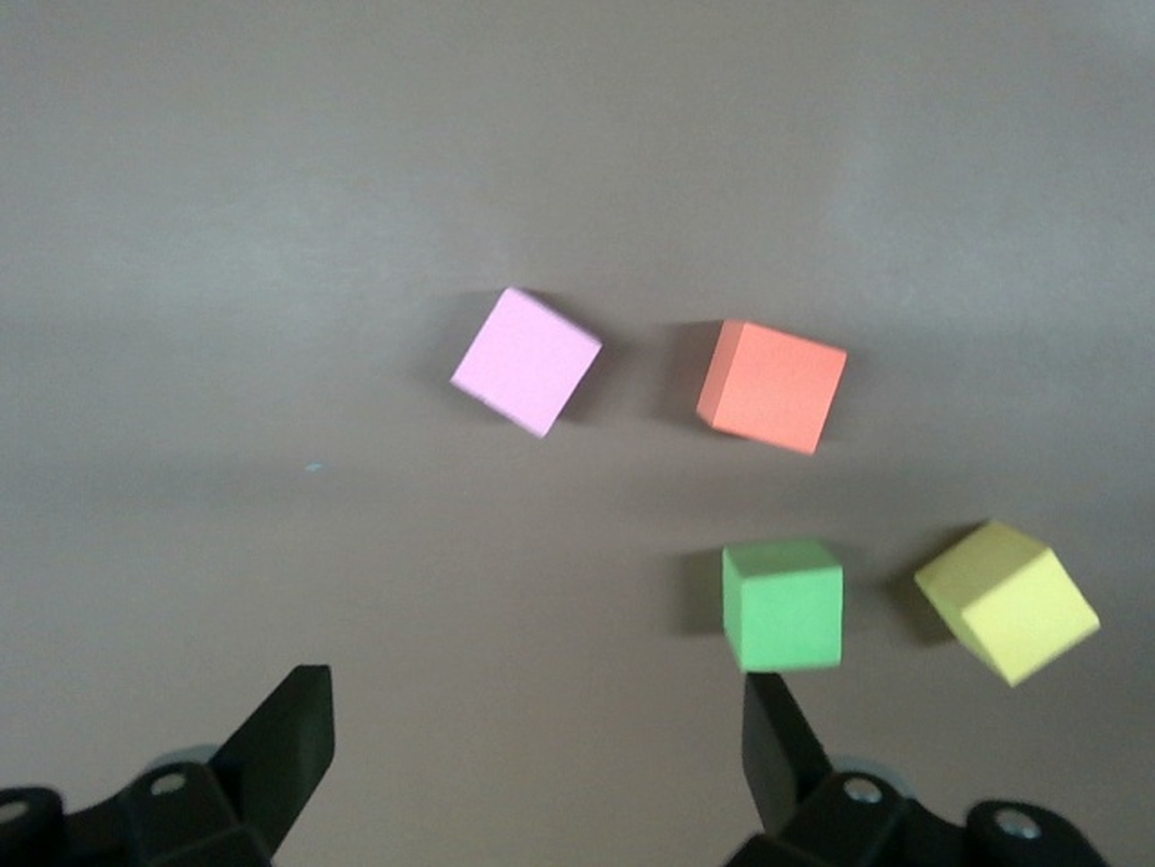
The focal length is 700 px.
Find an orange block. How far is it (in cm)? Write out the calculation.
Position in the image: (771, 380)
Endpoints: (755, 439), (786, 333)
Apparent size = √((786 − 755)² + (439 − 333)²) = 110 px
Actual size ≈ 6.0 cm
Distance = focal length × actual size / apparent size = 700 × 6.0 / 110 = 38.2 cm
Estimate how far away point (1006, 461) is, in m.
0.46
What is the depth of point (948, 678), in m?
0.48
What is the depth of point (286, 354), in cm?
44.2
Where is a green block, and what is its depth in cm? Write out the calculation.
Position in the image: (780, 586)
Endpoints: (781, 543), (785, 669)
Apparent size = √((785 − 781)² + (669 − 543)²) = 126 px
Actual size ≈ 7.8 cm
Distance = focal length × actual size / apparent size = 700 × 7.8 / 126 = 43.3 cm
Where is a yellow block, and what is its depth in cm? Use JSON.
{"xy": [1000, 587], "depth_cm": 41.0}
